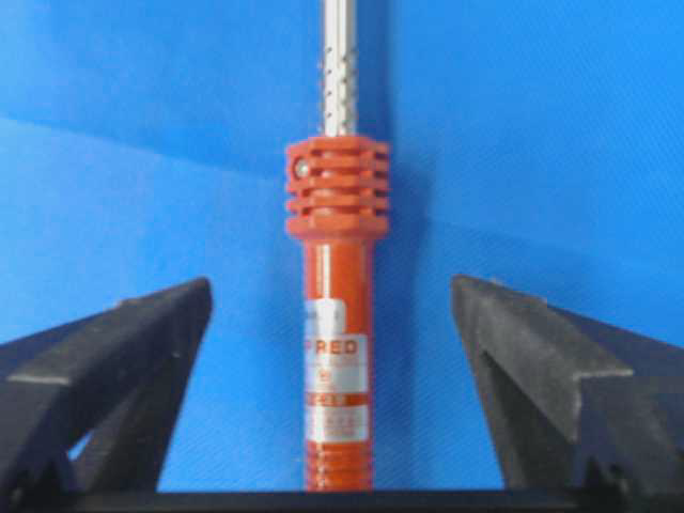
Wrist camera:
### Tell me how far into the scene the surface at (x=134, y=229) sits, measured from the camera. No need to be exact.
Approximately 7in

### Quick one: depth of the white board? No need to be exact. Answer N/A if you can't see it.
N/A

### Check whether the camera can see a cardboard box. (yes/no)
No

